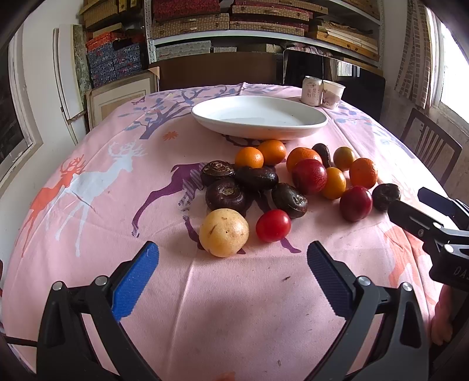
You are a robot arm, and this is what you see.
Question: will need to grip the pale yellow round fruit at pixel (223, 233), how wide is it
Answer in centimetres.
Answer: about 4.2 cm

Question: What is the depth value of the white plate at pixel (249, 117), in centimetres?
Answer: about 35.6 cm

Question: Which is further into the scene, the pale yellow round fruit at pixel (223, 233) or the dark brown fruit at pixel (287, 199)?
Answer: the dark brown fruit

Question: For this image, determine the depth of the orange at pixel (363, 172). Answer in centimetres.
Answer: about 19.1 cm

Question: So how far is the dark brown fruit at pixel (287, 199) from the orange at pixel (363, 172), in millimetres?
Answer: about 128 mm

